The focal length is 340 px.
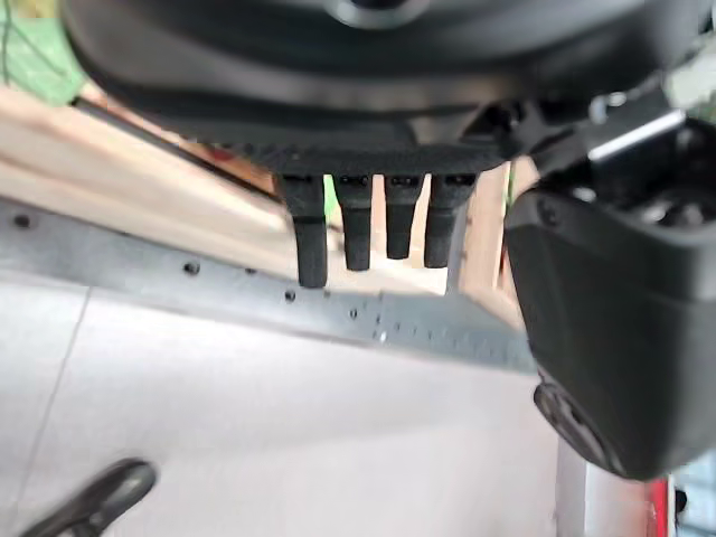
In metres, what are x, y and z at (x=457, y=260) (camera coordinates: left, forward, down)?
(-0.123, 0.524, -0.032)

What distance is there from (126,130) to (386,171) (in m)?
0.145

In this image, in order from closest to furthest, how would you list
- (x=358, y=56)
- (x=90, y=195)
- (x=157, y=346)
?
(x=358, y=56)
(x=90, y=195)
(x=157, y=346)

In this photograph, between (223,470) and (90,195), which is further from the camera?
(223,470)

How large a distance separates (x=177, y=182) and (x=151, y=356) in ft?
1.696

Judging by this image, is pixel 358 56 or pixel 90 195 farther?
pixel 90 195

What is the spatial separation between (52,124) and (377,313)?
28.6 cm

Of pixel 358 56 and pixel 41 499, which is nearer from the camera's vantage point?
pixel 358 56

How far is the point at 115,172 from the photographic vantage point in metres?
0.140

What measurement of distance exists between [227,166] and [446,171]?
0.133 m

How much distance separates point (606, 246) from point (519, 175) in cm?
55.4

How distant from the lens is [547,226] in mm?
72

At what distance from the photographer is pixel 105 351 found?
505 mm

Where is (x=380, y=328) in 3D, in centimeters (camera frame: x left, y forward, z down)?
(-0.4, 37.3, 5.2)

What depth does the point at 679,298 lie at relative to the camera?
65 mm

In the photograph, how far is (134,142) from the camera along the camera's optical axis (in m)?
0.140

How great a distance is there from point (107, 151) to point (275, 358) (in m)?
0.635

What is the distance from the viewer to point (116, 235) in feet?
0.711

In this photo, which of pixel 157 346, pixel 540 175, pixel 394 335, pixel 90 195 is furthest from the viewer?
pixel 157 346

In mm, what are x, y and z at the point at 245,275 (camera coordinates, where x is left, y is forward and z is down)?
(102, 264, -4)

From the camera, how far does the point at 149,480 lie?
52.6 centimetres

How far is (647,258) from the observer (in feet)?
0.211

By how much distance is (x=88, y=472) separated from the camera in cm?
49.5
